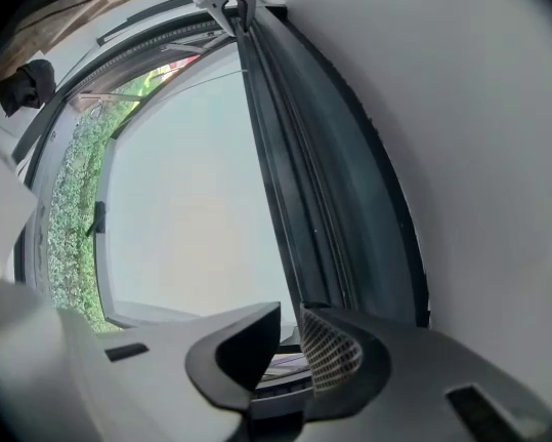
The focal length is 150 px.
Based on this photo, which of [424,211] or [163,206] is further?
[163,206]

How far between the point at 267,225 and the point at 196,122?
1.168ft

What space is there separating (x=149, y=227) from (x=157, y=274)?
12.7 centimetres

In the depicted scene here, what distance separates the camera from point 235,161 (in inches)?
11.98

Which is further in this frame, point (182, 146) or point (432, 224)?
point (182, 146)

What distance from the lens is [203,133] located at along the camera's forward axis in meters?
0.346

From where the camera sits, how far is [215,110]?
1.148ft

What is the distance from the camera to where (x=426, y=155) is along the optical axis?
128mm

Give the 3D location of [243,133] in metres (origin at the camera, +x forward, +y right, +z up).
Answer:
(0.310, -0.073, 0.188)

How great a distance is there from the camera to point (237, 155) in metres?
0.306

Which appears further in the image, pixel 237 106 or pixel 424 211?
pixel 237 106

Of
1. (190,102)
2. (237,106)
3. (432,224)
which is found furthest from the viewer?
(190,102)

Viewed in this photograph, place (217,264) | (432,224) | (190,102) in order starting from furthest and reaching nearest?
1. (190,102)
2. (217,264)
3. (432,224)

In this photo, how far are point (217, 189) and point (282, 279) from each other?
0.704 ft

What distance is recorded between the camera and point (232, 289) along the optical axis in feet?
0.869

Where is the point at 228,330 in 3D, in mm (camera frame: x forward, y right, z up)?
(63, -23, -52)

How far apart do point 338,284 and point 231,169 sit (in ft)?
0.916

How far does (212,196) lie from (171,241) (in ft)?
0.489

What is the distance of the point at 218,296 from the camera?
270 millimetres

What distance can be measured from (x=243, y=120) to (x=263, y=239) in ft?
0.886

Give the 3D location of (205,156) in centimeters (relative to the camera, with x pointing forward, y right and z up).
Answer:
(33.1, -16.4, 14.8)

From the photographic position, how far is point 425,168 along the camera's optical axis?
0.134 metres

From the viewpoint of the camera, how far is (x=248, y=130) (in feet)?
1.010
